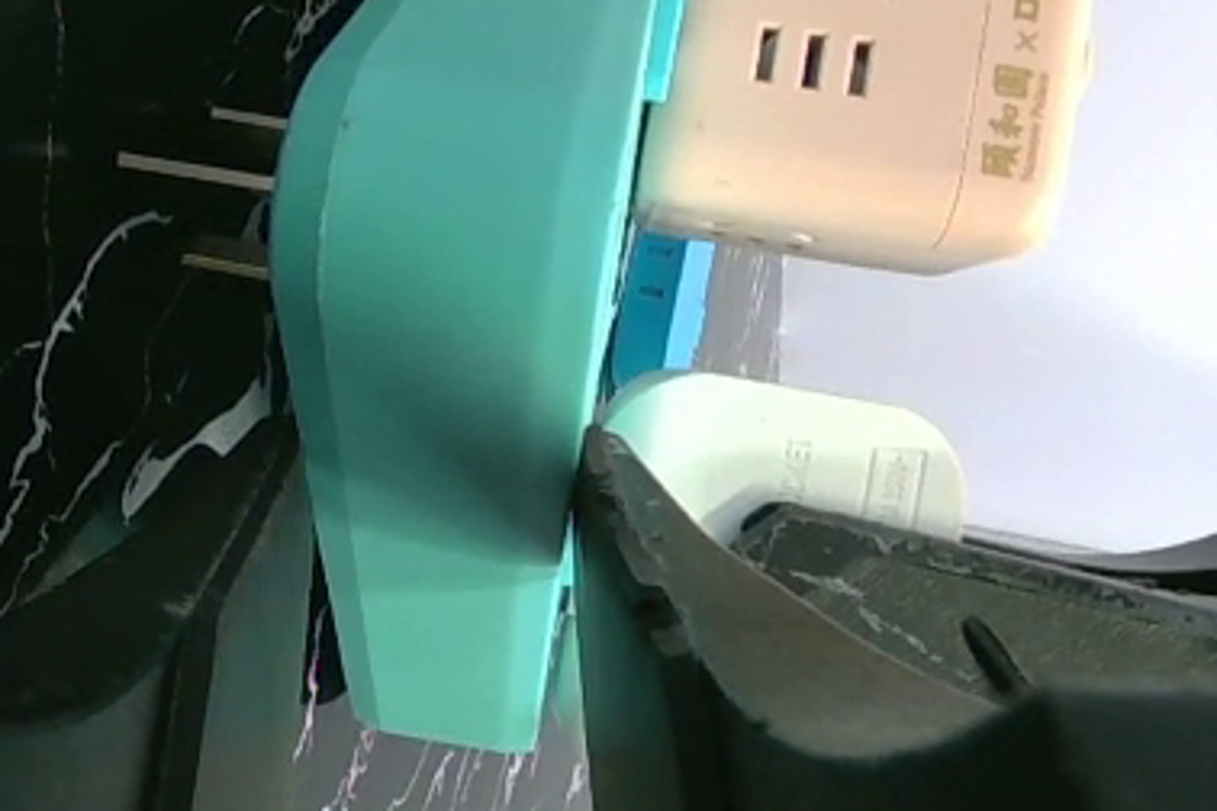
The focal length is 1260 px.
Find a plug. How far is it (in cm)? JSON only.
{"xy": [867, 107], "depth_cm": 17.1}
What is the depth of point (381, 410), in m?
0.127
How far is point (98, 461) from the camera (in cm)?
13.3
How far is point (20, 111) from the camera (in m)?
0.114
